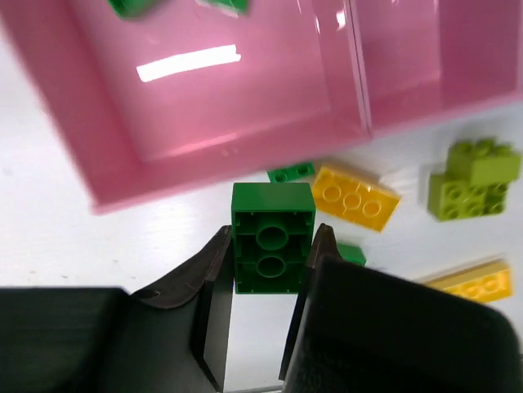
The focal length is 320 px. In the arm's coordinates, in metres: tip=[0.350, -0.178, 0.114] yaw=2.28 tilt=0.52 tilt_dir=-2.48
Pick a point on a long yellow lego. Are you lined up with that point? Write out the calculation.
Long yellow lego: pixel (356, 201)
Going straight down, the gripper lands at: (248, 235)
Offset right in the picture ~ 0.075 m
Offset up in the picture ~ -0.013 m, ignoring height (the point only appears above the landing spot because of the viewpoint)
Picture right, in the arm's axes = (cos(yaw), sin(yaw)) = (cos(2.28), sin(2.28)) = (-0.651, 0.759)
Picture up, in the arm's axes = (-sin(yaw), cos(yaw)) = (-0.759, -0.651)
Move = offset right * picture right + offset up * picture up = 0.075 * (-0.651, 0.759) + (-0.013) * (-0.759, -0.651) = (-0.039, 0.065) m
New position = tip + move = (0.350, -0.178) + (-0.039, 0.065) = (0.311, -0.113) m
Distance to move = sqrt((-0.039)**2 + 0.065**2) = 0.076 m
Lined up (within 0.02 m)? 0.076 >= 0.02, so no
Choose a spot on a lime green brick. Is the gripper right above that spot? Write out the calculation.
Lime green brick: pixel (484, 163)
Going straight down, the gripper lands at: (248, 235)
Offset right in the picture ~ 0.153 m
Offset up in the picture ~ 0.018 m
Picture right, in the arm's axes = (cos(yaw), sin(yaw)) = (cos(2.28), sin(2.28)) = (-0.651, 0.759)
Picture up, in the arm's axes = (-sin(yaw), cos(yaw)) = (-0.759, -0.651)
Move = offset right * picture right + offset up * picture up = 0.153 * (-0.651, 0.759) + 0.018 * (-0.759, -0.651) = (-0.113, 0.104) m
New position = tip + move = (0.350, -0.178) + (-0.113, 0.104) = (0.237, -0.074) m
Distance to move = sqrt((-0.113)**2 + 0.104**2) = 0.154 m
Lined up (within 0.02 m)? 0.154 >= 0.02, so no
